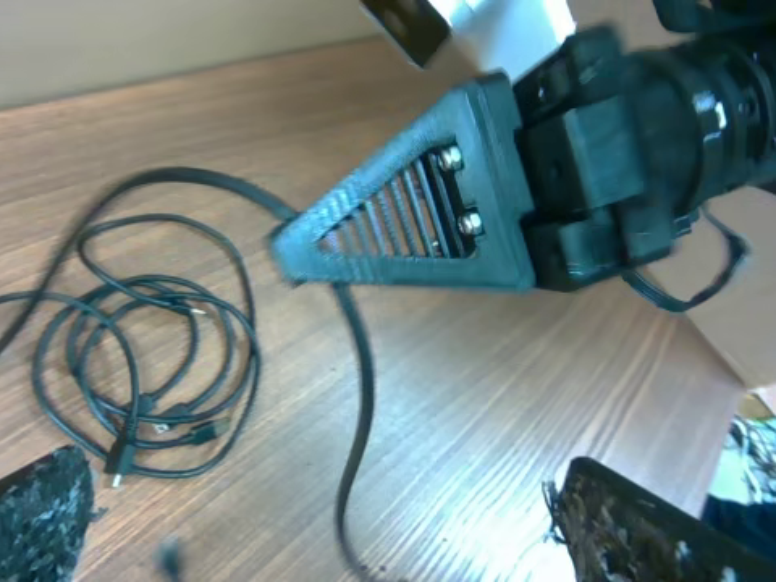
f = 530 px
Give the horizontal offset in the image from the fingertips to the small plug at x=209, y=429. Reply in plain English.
The horizontal offset in the image from the tool tip to the small plug at x=209, y=429 is 10.0 cm to the left.
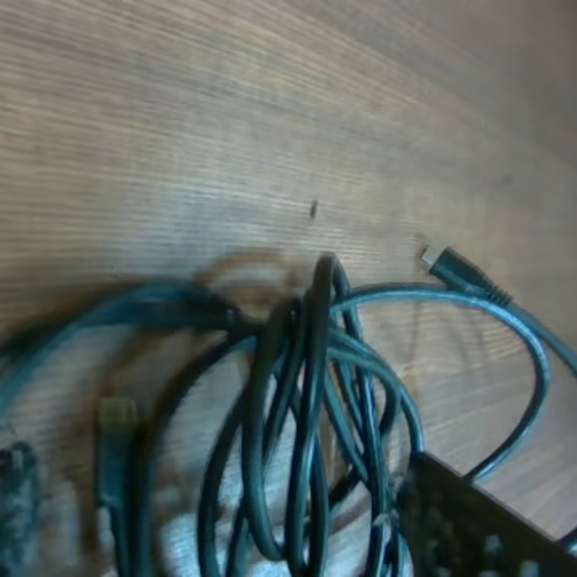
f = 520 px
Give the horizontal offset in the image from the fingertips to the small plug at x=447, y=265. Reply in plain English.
The horizontal offset in the image from the tool tip to the small plug at x=447, y=265 is 11.2 cm to the right.
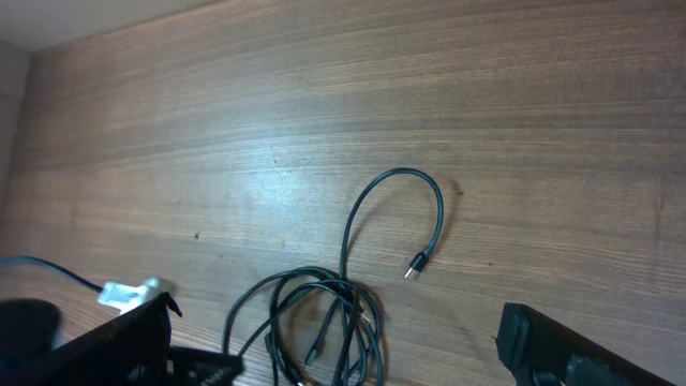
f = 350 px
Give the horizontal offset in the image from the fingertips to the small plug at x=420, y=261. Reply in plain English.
The horizontal offset in the image from the tool tip to the small plug at x=420, y=261 is 8.5 cm to the right.
